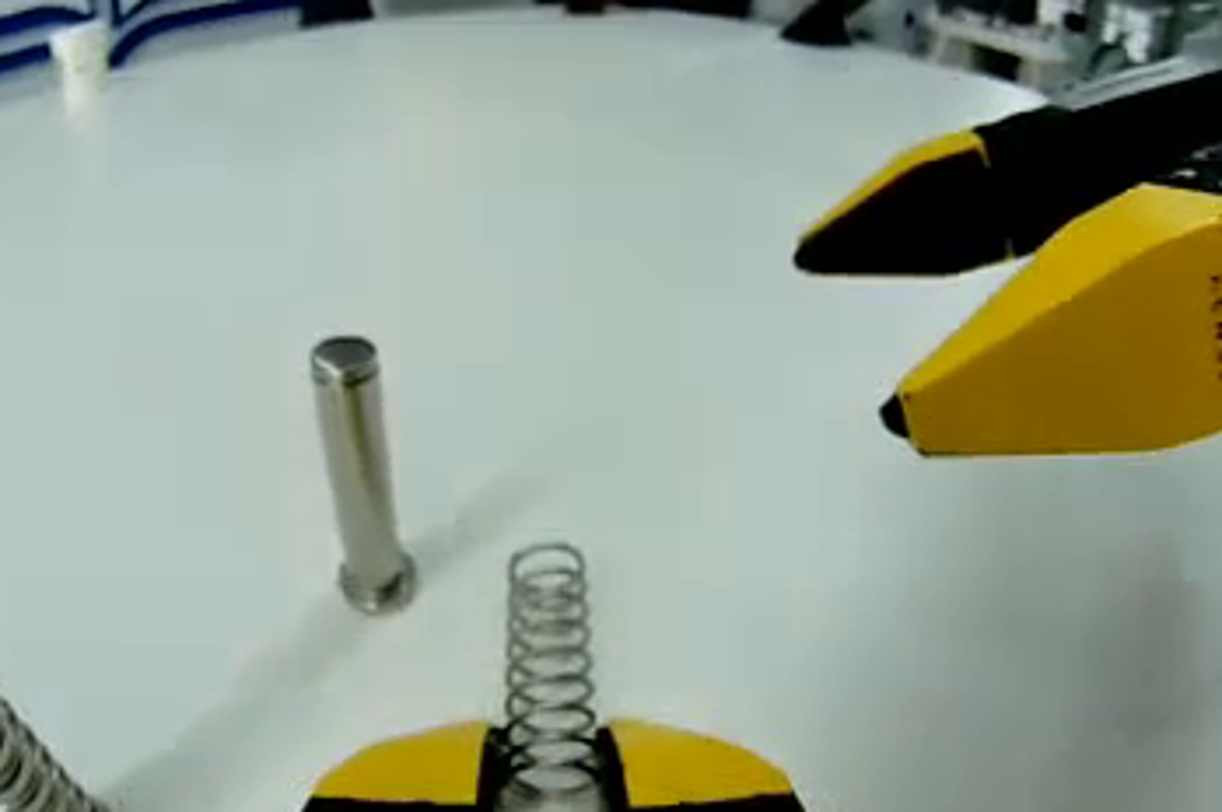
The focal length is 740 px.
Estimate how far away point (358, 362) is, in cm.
12.0
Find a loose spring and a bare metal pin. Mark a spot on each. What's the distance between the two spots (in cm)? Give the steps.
Loose spring: pixel (547, 645), depth ≈ 13.6 cm
Bare metal pin: pixel (348, 470), depth ≈ 12.9 cm
Gap across the image ≈ 5.0 cm
Depth gap = 13.6 - 12.9 = 0.7 cm
Total distance = √(gap across the image² + depth gap²) = √(5.0² + 0.7²) = 5.0 cm
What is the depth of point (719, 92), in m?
0.643
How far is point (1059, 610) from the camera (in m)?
0.141
